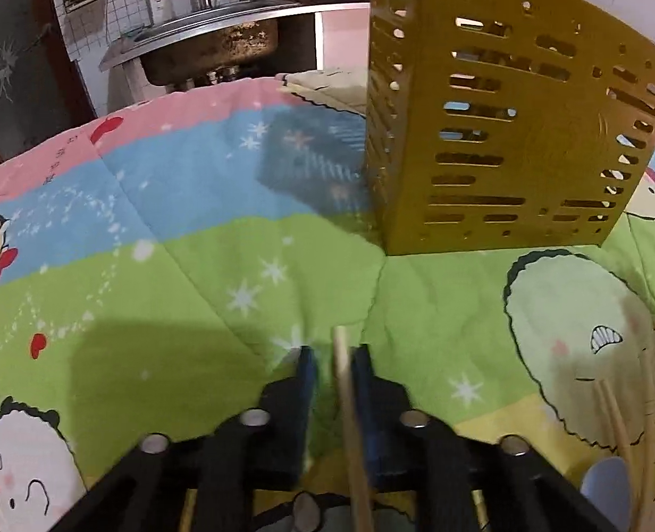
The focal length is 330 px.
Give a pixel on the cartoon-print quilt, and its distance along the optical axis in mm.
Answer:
(120, 267), 148 mm

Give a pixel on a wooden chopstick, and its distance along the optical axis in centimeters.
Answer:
(352,442), 9.8 centimeters

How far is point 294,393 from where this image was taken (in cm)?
8.7

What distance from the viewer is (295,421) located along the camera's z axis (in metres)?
0.076

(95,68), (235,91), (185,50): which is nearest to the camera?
(235,91)

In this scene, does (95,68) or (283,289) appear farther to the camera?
(95,68)

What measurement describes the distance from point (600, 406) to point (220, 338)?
16.9cm

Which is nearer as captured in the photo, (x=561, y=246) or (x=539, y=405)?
(x=539, y=405)

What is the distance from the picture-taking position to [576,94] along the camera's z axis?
8.6 cm

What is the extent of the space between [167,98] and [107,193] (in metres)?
0.141

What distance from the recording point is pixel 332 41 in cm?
86.2

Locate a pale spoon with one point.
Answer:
[604, 485]

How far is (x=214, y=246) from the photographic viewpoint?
15.4 cm

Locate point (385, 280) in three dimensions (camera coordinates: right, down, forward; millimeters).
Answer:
(25, 6, 141)

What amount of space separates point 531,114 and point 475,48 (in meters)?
0.036

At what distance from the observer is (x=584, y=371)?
107 millimetres

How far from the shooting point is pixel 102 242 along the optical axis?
0.159 metres

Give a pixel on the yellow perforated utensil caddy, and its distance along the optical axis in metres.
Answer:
(509,129), 0.102 metres

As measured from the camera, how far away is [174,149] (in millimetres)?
208

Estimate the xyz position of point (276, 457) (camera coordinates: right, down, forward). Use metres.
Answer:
(-0.012, 0.044, 0.066)

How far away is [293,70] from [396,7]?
3.628ft
